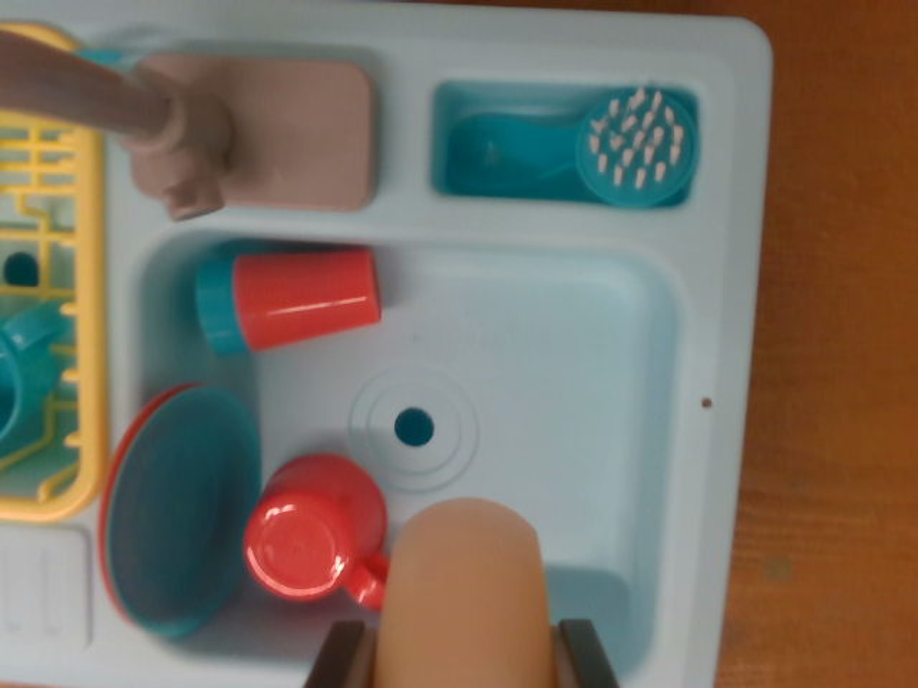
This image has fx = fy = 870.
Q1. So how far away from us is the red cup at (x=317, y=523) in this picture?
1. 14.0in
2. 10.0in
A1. 1

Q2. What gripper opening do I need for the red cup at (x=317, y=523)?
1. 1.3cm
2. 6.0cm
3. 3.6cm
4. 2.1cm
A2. 2

